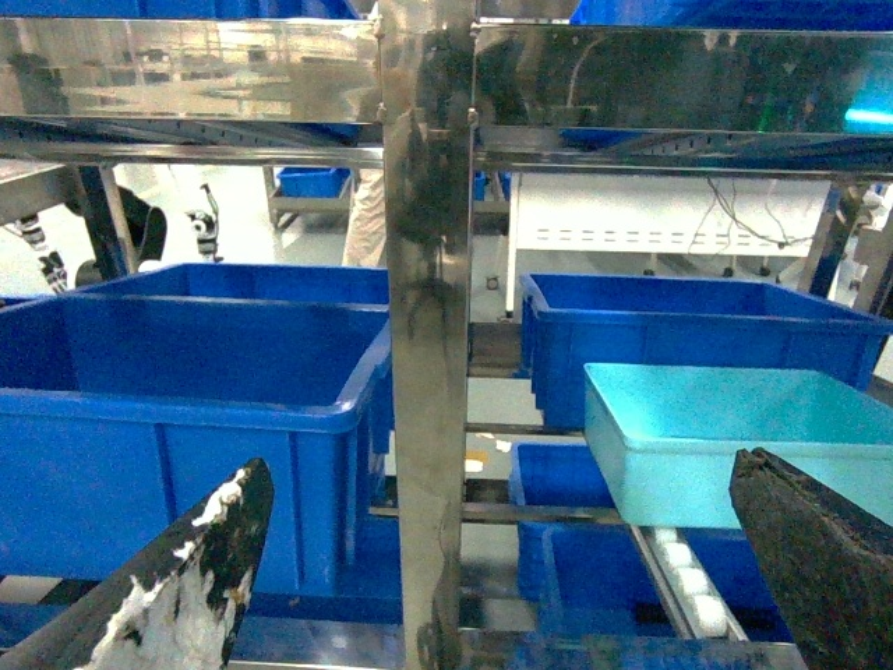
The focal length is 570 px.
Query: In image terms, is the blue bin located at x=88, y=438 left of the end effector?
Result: Yes.
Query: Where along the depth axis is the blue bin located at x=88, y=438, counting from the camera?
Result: Roughly 421 mm.
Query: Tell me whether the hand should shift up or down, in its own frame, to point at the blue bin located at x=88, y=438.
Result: Down.
